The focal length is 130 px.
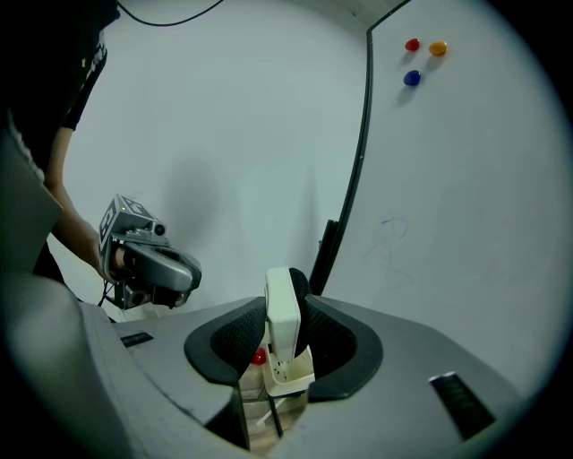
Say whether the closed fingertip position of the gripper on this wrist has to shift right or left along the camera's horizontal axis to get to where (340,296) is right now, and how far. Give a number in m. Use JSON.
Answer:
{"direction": "right", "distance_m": 0.090}

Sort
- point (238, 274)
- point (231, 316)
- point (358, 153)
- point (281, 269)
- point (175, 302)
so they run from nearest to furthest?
point (231, 316)
point (281, 269)
point (175, 302)
point (358, 153)
point (238, 274)

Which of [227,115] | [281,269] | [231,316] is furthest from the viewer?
[227,115]

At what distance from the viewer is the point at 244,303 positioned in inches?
3.56

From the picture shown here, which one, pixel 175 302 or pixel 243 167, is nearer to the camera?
pixel 175 302

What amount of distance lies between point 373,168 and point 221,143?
0.593 metres

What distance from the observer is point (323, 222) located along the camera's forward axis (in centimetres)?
76.7

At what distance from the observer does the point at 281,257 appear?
737 mm

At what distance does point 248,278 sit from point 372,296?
0.675 metres

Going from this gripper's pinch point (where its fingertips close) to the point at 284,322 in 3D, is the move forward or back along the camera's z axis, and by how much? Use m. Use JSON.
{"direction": "back", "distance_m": 0.021}

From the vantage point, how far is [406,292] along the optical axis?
101 millimetres

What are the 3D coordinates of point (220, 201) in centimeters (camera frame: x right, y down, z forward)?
(-29.3, -12.0, 56.1)

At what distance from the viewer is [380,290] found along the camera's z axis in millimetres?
129

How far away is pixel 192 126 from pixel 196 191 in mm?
289

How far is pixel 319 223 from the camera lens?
75.8 cm

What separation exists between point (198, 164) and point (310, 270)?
0.828 meters

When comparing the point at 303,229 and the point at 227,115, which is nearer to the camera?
the point at 227,115

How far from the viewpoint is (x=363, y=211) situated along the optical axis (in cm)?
17.8

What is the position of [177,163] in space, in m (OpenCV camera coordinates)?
(-0.465, -0.276, 0.453)

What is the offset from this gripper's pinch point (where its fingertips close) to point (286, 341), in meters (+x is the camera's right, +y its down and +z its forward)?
(0.006, 0.041, -0.013)

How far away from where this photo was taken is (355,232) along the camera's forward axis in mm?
185

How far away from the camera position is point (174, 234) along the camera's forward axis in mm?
520

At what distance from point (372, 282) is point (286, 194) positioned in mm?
570

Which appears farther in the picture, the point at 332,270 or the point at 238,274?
the point at 238,274

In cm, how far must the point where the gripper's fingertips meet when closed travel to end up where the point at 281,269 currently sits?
2.1

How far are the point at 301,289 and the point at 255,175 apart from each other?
22.75 inches

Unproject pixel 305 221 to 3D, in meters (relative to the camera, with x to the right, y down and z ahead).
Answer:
(0.103, -0.034, 0.727)
